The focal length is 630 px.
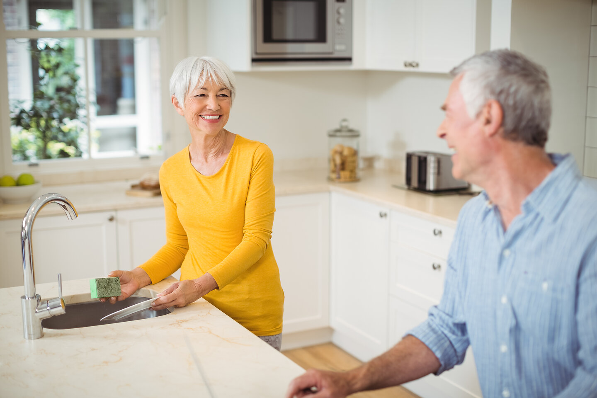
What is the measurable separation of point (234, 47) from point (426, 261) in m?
1.58

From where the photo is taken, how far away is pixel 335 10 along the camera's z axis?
351cm

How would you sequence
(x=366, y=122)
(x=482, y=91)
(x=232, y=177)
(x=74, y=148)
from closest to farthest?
(x=482, y=91), (x=232, y=177), (x=74, y=148), (x=366, y=122)

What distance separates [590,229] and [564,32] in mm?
1913

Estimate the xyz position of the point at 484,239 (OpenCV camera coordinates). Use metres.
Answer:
(0.37, 0.08, 1.25)

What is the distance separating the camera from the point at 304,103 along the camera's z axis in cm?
399

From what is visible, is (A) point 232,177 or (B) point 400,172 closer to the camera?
(A) point 232,177

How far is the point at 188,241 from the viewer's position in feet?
6.41

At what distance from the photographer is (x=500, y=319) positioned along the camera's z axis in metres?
1.19

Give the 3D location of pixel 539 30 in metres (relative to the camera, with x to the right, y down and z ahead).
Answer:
(1.01, -0.71, 2.63)

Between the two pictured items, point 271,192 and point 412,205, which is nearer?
point 271,192

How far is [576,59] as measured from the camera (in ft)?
8.97

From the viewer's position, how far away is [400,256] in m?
3.00

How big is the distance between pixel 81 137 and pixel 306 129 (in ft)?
4.50

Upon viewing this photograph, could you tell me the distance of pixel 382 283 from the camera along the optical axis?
10.3ft

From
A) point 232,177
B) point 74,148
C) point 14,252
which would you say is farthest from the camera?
point 74,148

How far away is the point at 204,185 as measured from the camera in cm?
183

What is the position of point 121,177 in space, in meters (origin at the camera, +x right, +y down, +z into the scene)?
(-1.02, -0.12, 3.61)

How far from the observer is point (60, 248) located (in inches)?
117

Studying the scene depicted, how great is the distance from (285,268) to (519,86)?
2.46m

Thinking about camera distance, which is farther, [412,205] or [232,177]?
[412,205]

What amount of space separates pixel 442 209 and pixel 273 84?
152 centimetres

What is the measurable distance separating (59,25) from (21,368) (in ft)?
8.39
